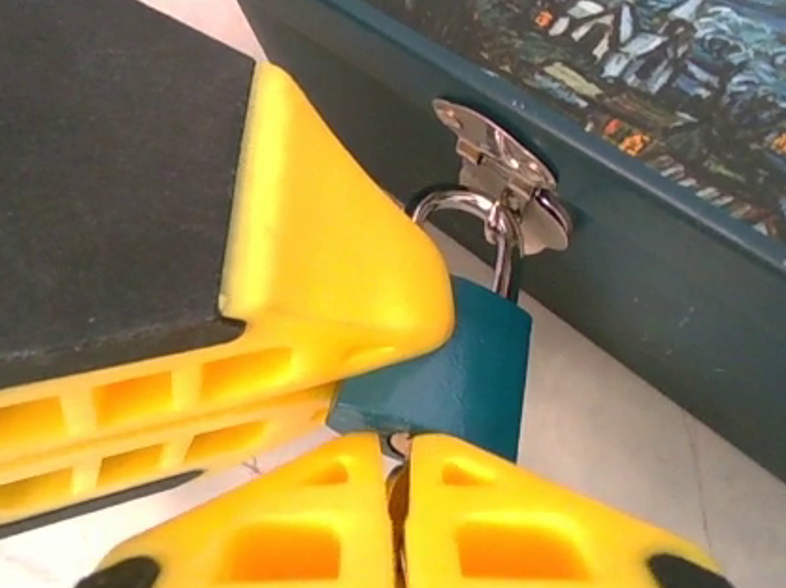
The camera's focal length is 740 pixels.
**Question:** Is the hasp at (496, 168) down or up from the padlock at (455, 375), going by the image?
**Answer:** up

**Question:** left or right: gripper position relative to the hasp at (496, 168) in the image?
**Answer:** left

